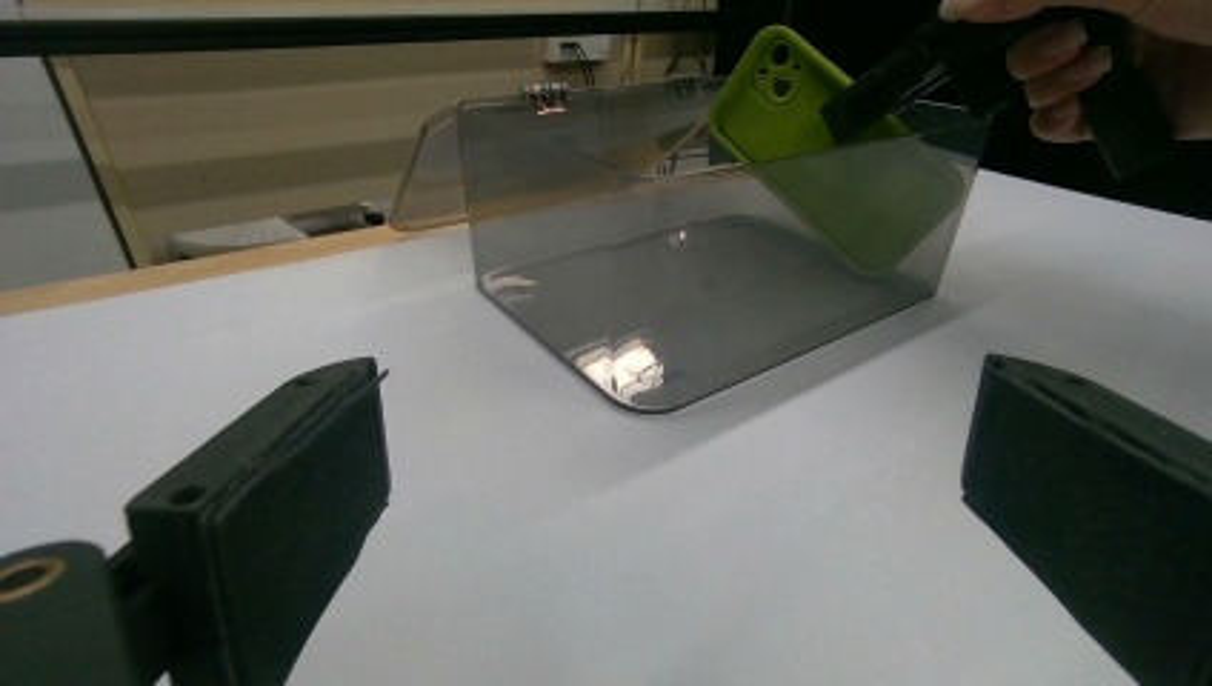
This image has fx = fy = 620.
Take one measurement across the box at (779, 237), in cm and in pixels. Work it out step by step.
True span ≈ 25.0 cm
Endpoints: (477, 256), (956, 227)
Apparent span = √((956 − 477)² + (256 − 227)²) = 480 px
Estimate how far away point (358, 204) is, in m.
1.38
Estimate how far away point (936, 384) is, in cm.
27.4
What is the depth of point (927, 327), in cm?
31.9
